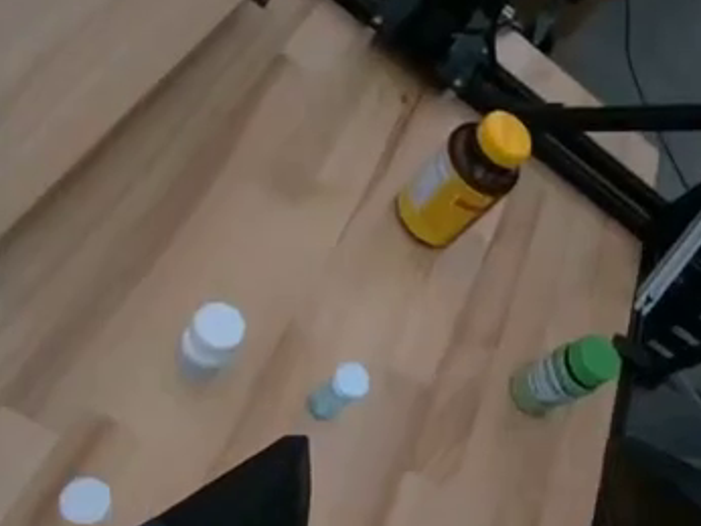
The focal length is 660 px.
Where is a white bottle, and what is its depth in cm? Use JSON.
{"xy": [213, 332], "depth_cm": 42.5}
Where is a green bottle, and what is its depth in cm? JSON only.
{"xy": [566, 377], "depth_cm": 56.7}
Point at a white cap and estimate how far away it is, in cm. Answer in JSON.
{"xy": [84, 498], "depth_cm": 35.7}
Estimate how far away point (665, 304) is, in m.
0.882
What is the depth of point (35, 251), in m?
0.453
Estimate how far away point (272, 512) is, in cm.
8.3
